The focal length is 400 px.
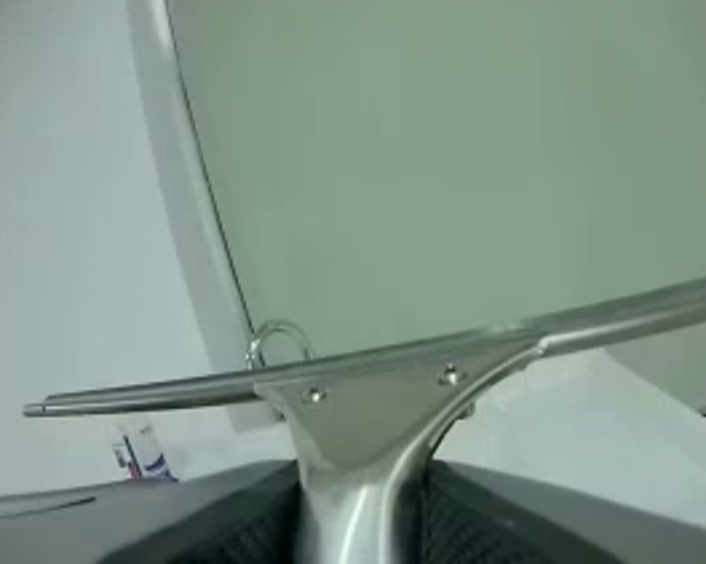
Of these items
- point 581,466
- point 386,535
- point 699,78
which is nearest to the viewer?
point 386,535

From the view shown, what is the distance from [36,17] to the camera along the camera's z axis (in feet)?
3.257

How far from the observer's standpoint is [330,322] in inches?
40.82

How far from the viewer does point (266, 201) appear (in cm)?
105.1

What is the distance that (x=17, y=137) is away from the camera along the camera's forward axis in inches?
40.10

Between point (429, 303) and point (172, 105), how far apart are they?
90.0 centimetres

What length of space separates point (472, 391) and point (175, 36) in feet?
4.559

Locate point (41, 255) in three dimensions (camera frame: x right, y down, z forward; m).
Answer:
(-0.902, -0.069, 1.006)

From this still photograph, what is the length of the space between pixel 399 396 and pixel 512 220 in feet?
3.013

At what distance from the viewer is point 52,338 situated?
39.85 inches

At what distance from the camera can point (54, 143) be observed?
0.977m

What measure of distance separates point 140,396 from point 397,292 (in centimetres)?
87.2

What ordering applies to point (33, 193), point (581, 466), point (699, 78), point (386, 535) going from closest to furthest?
point (386, 535) → point (581, 466) → point (699, 78) → point (33, 193)

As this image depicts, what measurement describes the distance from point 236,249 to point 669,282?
3.725ft

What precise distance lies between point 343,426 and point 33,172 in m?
1.357

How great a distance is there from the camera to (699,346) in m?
0.844

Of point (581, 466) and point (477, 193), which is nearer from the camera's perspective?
point (581, 466)

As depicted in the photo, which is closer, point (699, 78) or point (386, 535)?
point (386, 535)

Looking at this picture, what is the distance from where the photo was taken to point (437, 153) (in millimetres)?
952

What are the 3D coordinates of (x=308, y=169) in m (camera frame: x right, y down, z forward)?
(-0.116, -0.292, 1.021)

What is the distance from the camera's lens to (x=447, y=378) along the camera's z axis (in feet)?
0.351

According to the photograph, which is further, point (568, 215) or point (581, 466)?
point (568, 215)

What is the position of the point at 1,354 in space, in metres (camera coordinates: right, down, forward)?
(-1.151, 0.248, 1.081)
